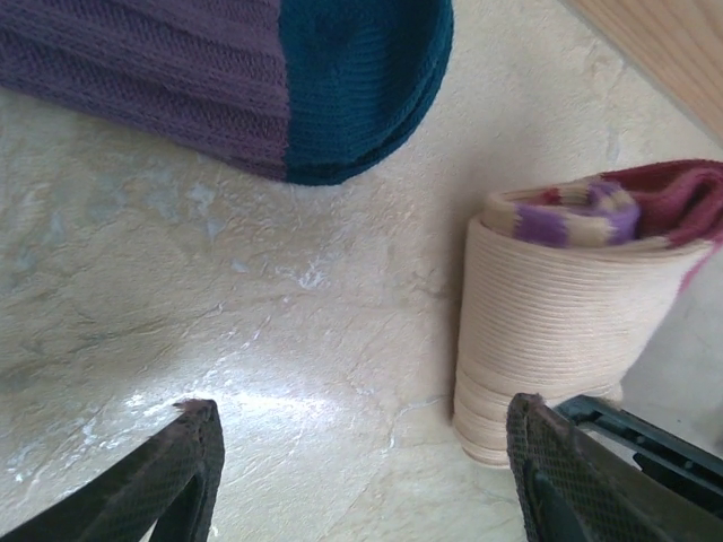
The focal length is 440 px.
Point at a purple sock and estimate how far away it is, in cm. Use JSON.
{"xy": [146, 69], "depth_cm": 8.7}
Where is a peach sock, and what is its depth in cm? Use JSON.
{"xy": [559, 329], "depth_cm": 12.9}
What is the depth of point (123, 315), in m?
0.106
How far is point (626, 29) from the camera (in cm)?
15.9
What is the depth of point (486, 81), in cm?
14.5
